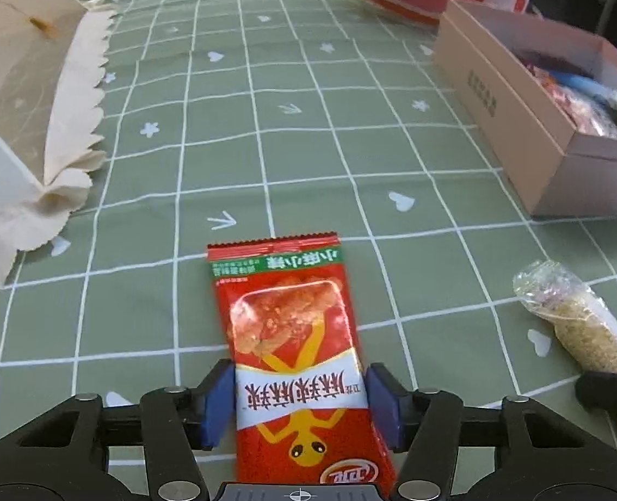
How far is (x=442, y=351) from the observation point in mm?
171

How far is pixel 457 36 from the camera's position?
0.28 m

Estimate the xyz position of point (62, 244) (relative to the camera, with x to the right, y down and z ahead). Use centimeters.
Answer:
(-13.9, -0.5, 20.0)

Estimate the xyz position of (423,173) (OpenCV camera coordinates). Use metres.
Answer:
(0.071, -0.048, 0.241)

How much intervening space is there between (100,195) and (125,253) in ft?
0.17

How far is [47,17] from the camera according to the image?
321 mm

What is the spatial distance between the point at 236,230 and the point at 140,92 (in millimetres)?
178

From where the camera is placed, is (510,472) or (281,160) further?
(281,160)

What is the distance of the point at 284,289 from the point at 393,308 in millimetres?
54

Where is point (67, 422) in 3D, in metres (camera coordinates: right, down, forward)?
(-0.056, 0.040, 0.076)

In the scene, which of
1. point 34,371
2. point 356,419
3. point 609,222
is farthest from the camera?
point 609,222

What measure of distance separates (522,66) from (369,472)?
24.0 centimetres

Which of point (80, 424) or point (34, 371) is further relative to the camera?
point (34, 371)

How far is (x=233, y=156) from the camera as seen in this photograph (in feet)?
0.80

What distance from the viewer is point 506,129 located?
0.782 feet

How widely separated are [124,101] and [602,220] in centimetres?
36.6

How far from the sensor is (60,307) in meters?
0.18

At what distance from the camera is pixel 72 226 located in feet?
0.69

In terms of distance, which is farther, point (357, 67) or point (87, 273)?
point (357, 67)

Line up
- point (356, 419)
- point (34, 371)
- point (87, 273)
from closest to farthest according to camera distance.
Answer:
point (356, 419) → point (34, 371) → point (87, 273)

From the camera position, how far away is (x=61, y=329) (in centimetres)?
16.9

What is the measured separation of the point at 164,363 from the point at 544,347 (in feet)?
0.59

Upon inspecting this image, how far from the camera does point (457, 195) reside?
0.758 ft
